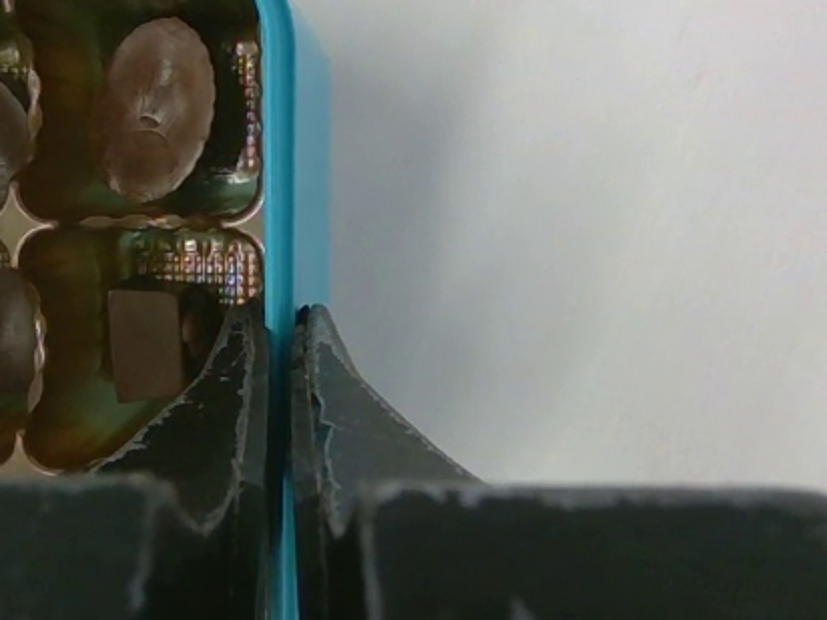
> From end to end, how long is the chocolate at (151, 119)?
About 0.034 meters, I think.
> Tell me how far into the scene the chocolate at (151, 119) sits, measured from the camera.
Around 0.161 meters.
